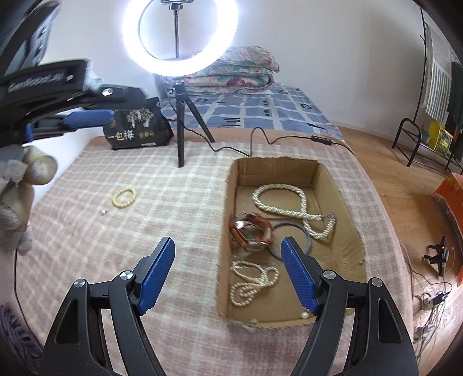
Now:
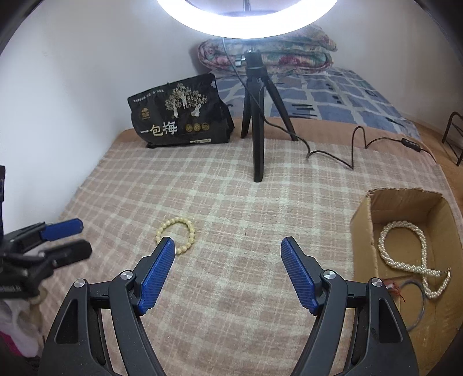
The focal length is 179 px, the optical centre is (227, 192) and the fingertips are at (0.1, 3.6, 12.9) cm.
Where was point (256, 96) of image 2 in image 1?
[179, 112]
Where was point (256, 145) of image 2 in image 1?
[179, 144]
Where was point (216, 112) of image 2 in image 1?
[159, 124]
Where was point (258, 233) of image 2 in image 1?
[172, 192]
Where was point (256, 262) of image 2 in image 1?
[168, 206]
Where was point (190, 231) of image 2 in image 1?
[133, 194]
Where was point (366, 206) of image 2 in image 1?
[234, 169]
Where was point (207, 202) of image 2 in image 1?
[146, 179]
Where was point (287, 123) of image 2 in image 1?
[205, 130]
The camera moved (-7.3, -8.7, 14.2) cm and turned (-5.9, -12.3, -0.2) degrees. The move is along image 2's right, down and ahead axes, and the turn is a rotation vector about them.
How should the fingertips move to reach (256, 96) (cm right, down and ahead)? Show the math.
In image 1: (179, 112)
Lens distortion: too large to triangulate
Depth ≈ 22.8 cm
Right of the camera ≈ 4.2 cm
Down from the camera ≈ -13.7 cm
Offset = (right, down, depth) − fingertips = (4.2, -13.7, 22.8) − (0.1, 3.6, 12.9) = (4.1, -17.3, 9.9) cm
Between the fingers? no
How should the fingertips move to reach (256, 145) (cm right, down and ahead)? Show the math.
In image 1: (179, 144)
Lens distortion: too large to triangulate
Depth ≈ 26.3 cm
Right of the camera ≈ 4.4 cm
Down from the camera ≈ -7.2 cm
Offset = (right, down, depth) − fingertips = (4.4, -7.2, 26.3) − (0.1, 3.6, 12.9) = (4.3, -10.8, 13.4) cm
Between the fingers? no
